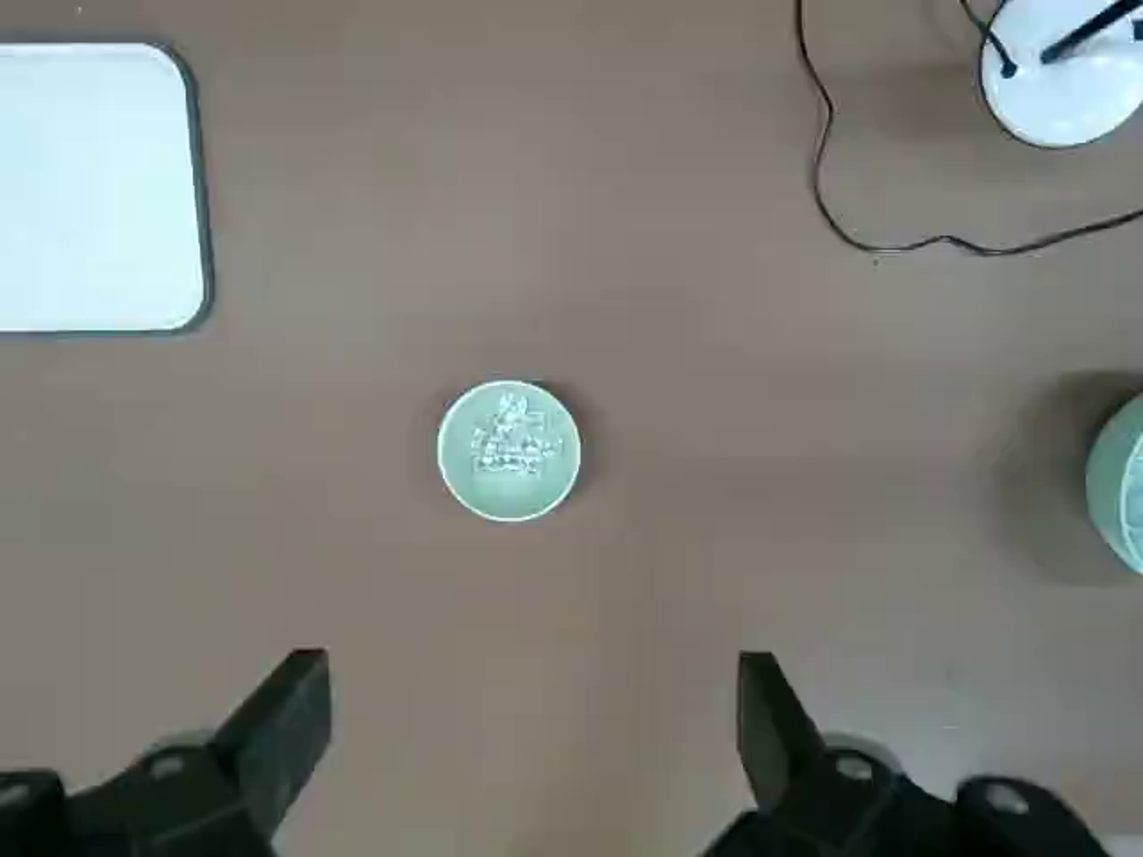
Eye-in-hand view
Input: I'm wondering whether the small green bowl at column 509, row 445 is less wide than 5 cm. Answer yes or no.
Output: No
